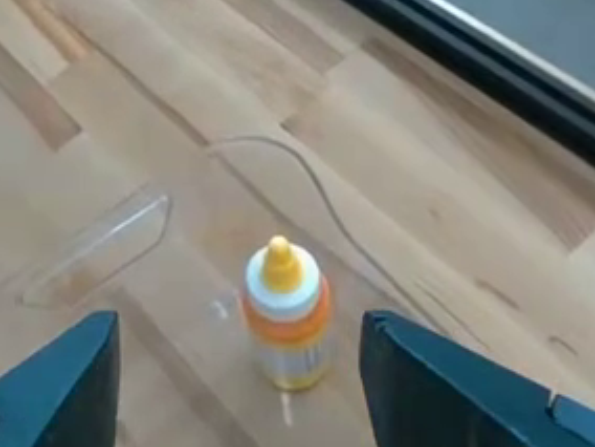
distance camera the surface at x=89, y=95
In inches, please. 16.9 inches.
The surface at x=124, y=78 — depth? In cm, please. 43.5 centimeters.
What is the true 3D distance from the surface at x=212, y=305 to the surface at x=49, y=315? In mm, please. 90 millimeters.
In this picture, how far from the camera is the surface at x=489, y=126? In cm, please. 40.3 centimeters.
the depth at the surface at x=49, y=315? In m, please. 0.354 meters.
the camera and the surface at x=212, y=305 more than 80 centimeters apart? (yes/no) No.
